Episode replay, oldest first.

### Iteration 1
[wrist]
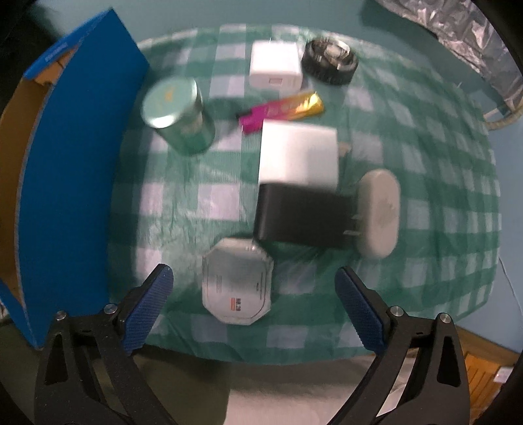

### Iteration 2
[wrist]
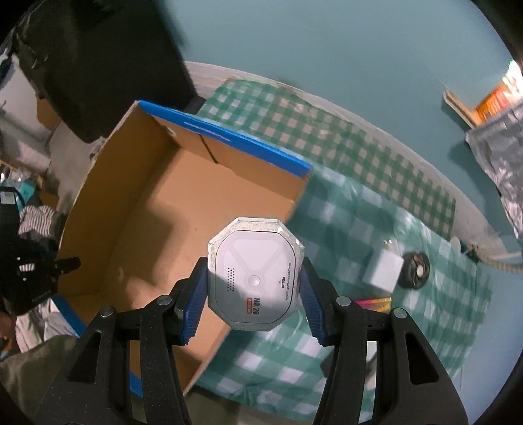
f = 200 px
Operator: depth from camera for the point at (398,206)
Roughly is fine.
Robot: I'd estimate 10 in.
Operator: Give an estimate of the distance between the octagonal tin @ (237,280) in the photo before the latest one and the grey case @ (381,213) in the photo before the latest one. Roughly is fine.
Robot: Approximately 5 in.
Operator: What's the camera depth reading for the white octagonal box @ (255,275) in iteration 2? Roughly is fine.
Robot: Approximately 4 in.
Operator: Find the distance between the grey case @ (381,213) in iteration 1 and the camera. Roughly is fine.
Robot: Its depth is about 5 in.
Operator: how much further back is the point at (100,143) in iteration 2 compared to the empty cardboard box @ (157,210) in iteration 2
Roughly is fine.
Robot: Depth difference is 35 in.
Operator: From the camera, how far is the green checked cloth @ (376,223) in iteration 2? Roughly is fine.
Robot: It's roughly 10 in from the lens.
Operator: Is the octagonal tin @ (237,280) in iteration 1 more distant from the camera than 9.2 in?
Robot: no
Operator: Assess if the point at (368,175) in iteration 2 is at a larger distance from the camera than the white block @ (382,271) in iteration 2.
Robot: yes
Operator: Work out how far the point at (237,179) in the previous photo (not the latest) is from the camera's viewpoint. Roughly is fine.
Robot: It's 6 in away.
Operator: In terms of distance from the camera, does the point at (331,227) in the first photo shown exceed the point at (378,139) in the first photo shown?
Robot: no
